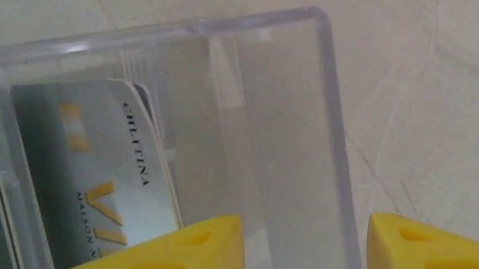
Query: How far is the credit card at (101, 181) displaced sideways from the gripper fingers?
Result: 5.3 cm left.
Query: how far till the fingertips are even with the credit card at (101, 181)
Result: Approximately 2.0 cm.
